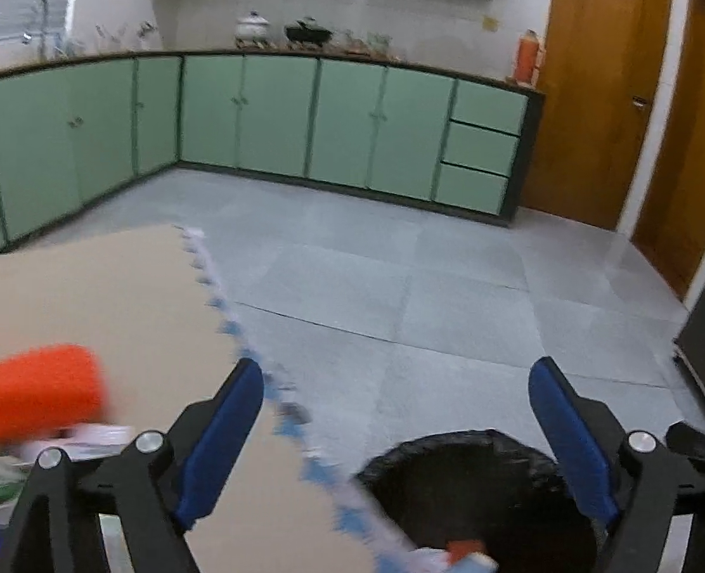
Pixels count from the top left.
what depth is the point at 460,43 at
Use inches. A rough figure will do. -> The depth is 80 inches.
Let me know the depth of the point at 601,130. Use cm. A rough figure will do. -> It's about 206 centimetres away.
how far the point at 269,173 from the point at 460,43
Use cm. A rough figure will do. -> It's about 145 centimetres.
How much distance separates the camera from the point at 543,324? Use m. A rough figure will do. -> That's 1.26 metres.
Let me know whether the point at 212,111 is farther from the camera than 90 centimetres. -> Yep
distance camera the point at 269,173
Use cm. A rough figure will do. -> Depth: 223 centimetres.
